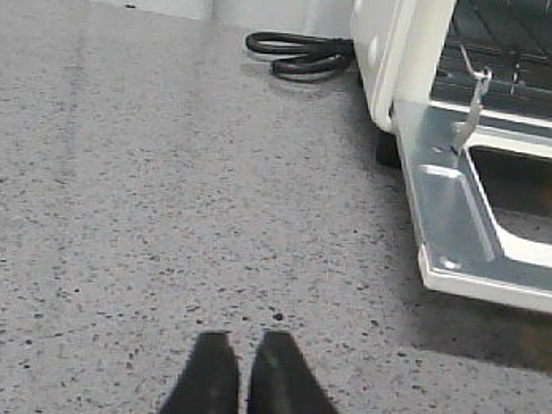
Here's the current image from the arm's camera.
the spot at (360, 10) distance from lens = 52.8 centimeters
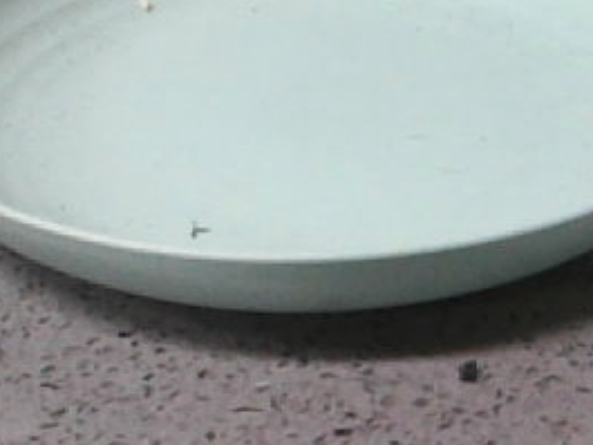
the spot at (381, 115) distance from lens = 27.2 centimeters
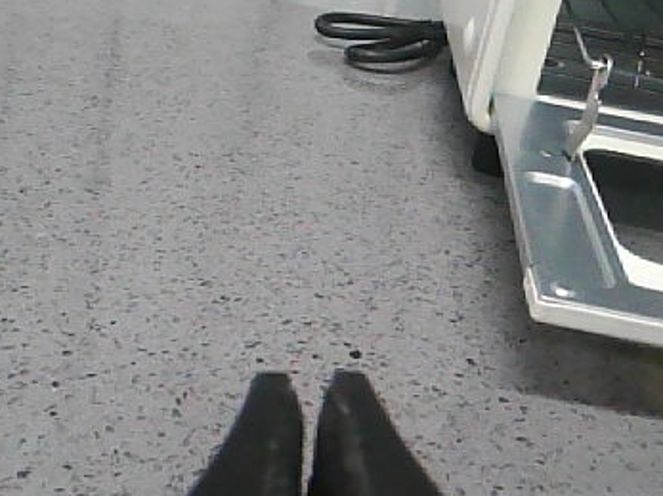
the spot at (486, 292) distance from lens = 33.3 centimeters
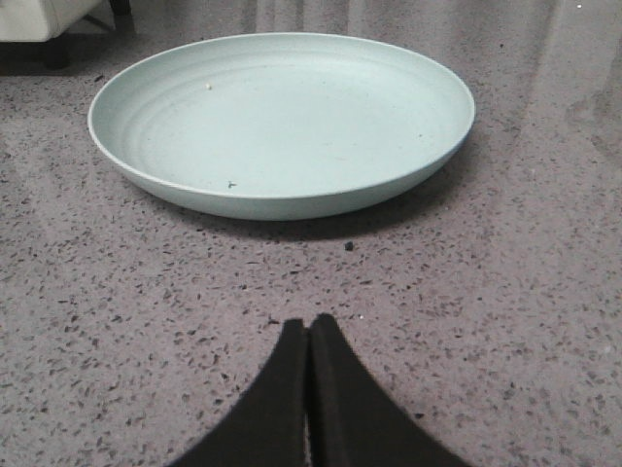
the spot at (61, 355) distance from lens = 15.8 centimeters
